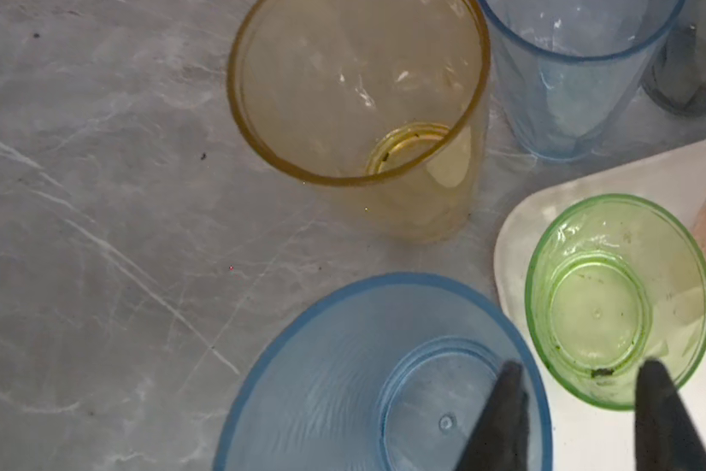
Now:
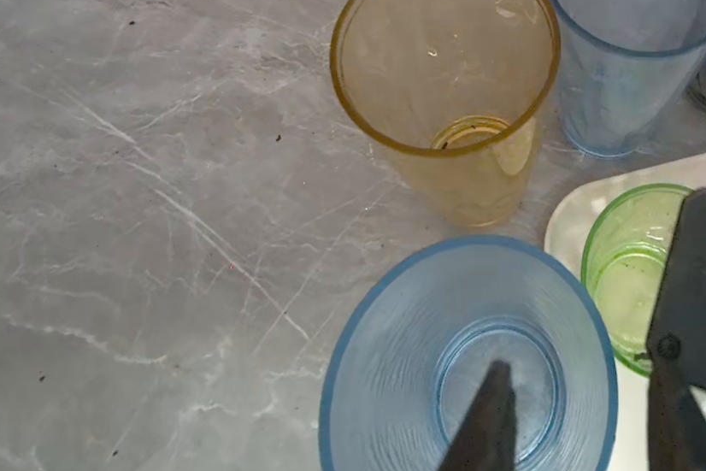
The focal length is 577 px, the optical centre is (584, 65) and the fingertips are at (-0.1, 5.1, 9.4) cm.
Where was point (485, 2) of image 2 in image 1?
[411, 5]
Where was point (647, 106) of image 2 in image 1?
[595, 109]
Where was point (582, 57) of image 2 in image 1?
[518, 63]
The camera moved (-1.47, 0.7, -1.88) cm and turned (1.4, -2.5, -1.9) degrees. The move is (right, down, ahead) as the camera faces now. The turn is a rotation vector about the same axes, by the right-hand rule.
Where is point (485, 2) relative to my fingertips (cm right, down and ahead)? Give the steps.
Same point in image 1: (411, 5)
Lens distortion: small
With the camera's turn undone = (411, 5) rotated by (-1.4, 2.5, 1.9) degrees = (440, 15)
Parallax in x = 440 - 485 = -45 px
Pixels from centre = 440 - 584 = -144 px
Depth = (focal length * move right - pixels from centre * move ahead) / parallax = (577 * (-1.47) - (-144) * (-1.88)) / (-45) = (-848.19 - 270.72) / (-45) = -1118.91 / (-45) = 24.9 cm
Right of the camera = (x - centre x) * depth / focal length = (485 - 584) * 24.9 / 577 = -4.3 cm
Down from the camera = (y - centre y) * depth / focal length = (2 - 65) * 24.9 / 577 = -2.7 cm
Offset = (right, down, depth) - fingertips = (-4.3, -2.7, 24.9) - (-0.1, 5.1, 9.4) = (-4.2, -7.8, 15.5) cm
Between the fingers? no
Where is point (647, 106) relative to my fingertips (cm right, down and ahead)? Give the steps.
Same point in image 1: (595, 109)
Lens distortion: small
With the camera's turn undone = (595, 109) rotated by (-1.4, 2.5, 1.9) degrees = (619, 124)
Parallax in x = 619 - 647 = -28 px
Pixels from centre = 619 - 584 = 35 px
Depth = (focal length * move right - pixels from centre * move ahead) / parallax = (577 * (-1.47) - 35 * (-1.88)) / (-28) = (-848.19 - (-65.8)) / (-28) = -782.39 / (-28) = 27.9 cm
Right of the camera: about 3.0 cm
Down from the camera: about 1.8 cm
Offset = (right, down, depth) - fingertips = (3.0, 1.8, 27.9) - (-0.1, 5.1, 9.4) = (3.1, -3.3, 18.5) cm
Between the fingers? no
